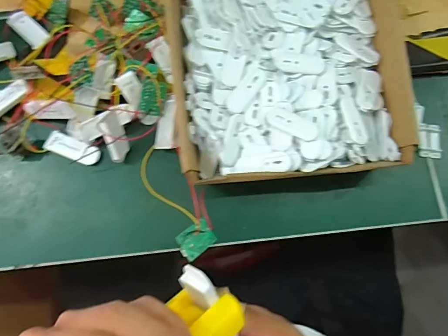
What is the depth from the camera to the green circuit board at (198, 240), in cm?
33.2
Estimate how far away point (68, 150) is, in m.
0.356
